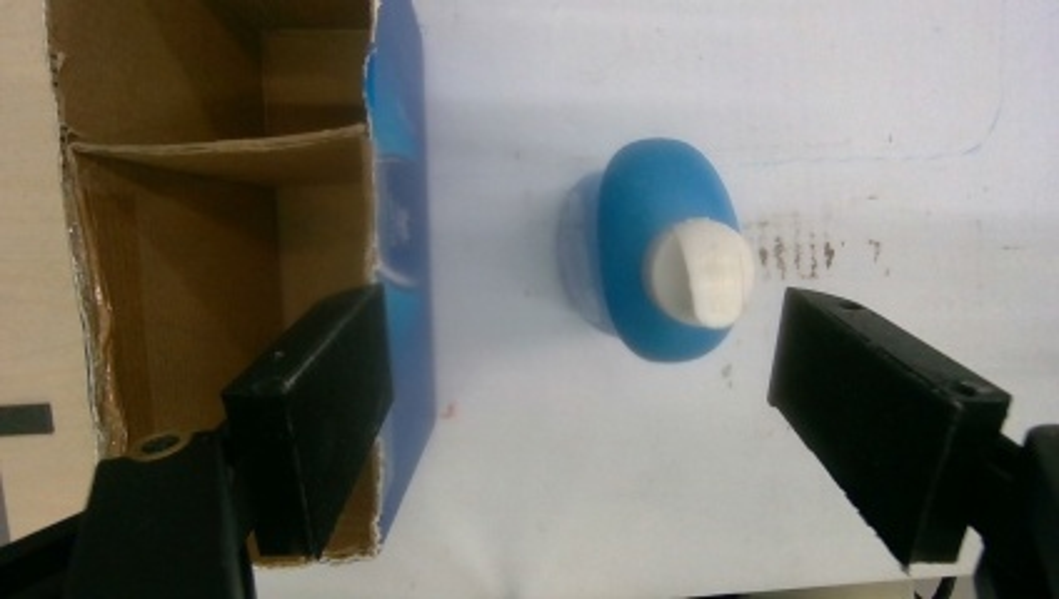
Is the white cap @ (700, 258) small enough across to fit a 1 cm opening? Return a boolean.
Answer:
false
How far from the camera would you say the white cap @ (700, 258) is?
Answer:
0.160 m
